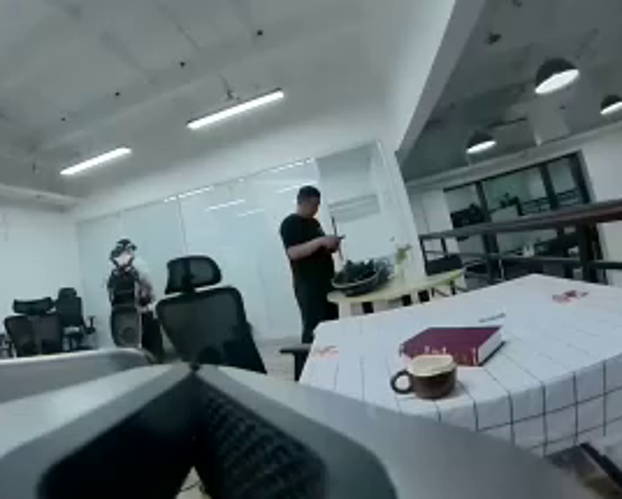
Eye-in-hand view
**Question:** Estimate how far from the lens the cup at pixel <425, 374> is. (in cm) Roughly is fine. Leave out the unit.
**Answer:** 71

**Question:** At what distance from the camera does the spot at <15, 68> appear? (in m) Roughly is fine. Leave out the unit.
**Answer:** 2.65

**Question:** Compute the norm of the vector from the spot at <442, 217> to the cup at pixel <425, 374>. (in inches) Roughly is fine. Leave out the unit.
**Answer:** 263

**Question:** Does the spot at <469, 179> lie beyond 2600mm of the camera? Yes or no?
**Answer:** yes

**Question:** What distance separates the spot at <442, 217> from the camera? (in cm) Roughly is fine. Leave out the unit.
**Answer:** 692

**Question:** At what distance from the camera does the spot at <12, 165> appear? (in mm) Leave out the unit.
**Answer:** 3940

